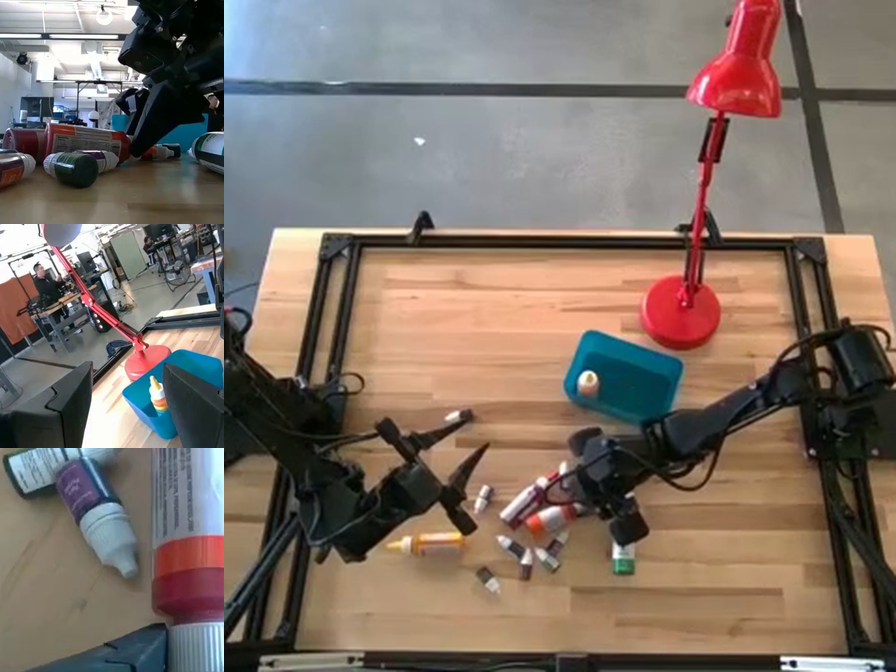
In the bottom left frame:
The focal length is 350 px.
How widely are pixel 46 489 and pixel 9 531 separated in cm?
2.3

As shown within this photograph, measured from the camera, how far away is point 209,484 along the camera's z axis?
100 mm

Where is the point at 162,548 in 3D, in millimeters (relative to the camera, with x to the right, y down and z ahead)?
(15, -3, 103)

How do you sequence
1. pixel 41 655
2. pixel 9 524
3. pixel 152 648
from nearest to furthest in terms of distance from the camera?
pixel 152 648 → pixel 41 655 → pixel 9 524

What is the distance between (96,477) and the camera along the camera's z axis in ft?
0.437

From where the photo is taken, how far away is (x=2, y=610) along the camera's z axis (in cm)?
13.8

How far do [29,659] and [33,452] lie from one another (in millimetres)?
77

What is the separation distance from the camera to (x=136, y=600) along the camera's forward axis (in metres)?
0.127

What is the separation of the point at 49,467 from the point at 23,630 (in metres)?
0.062

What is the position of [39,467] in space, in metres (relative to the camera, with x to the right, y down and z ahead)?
(-0.027, -0.035, 0.142)

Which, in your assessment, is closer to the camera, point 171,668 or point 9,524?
point 171,668

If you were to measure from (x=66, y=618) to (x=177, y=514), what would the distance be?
0.188 ft

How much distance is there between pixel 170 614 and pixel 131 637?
0.013 meters

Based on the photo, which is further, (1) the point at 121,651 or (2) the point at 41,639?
(2) the point at 41,639

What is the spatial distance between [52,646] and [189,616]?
56 millimetres

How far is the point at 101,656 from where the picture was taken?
0.078 meters

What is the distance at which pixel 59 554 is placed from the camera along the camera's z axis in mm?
142

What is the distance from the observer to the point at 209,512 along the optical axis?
0.097m

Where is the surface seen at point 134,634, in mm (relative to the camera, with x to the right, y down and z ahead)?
(7, 21, 98)

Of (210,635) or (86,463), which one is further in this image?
(86,463)

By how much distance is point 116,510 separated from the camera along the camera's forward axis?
127 millimetres

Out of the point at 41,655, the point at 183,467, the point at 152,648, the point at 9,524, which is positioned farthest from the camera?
the point at 9,524

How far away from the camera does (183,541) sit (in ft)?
0.320
